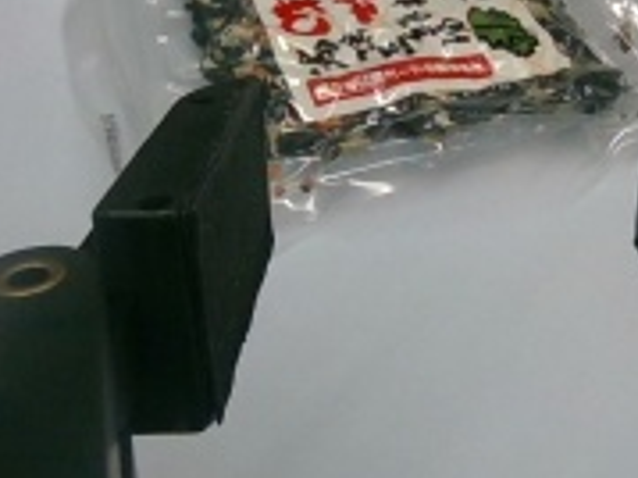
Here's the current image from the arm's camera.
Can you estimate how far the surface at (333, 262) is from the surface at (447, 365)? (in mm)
approx. 53 millimetres

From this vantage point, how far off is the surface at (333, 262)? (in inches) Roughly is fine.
approx. 11 inches

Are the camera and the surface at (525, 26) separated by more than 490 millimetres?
no

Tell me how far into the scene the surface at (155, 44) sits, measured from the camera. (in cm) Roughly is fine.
approx. 31 centimetres

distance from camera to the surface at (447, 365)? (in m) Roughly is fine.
approx. 0.25 metres

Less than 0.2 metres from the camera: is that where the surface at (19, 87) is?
no

